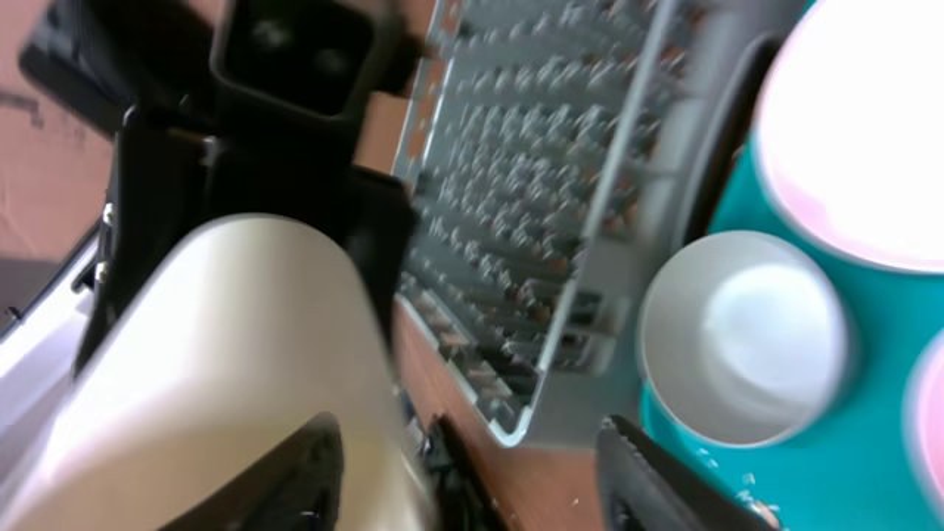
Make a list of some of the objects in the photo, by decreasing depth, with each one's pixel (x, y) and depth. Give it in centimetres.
1. gray metal dish rack: [553, 155], 49.6 cm
2. pink plate: [850, 145], 26.5 cm
3. teal cloth: [850, 469], 24.2 cm

